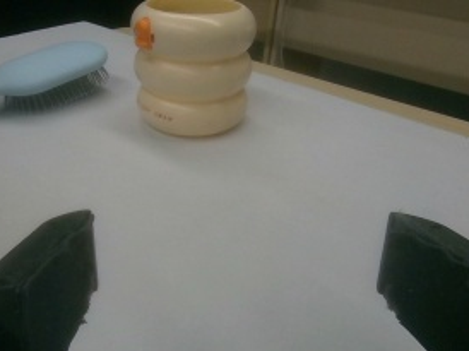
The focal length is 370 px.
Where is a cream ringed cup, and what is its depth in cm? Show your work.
Position in the image: (194, 72)
Edges: (134, 68), (250, 68)
Size in the image = 250 - 134 = 116 px
Physical size ≈ 9.8 cm
Distance = focal length × physical size / size in the image = 370 × 9.8 / 116 = 31.3 cm
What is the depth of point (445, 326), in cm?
7.5
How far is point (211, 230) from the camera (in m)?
0.24
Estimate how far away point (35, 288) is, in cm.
6.5
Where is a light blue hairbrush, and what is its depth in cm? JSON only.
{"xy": [28, 72], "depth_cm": 34.5}
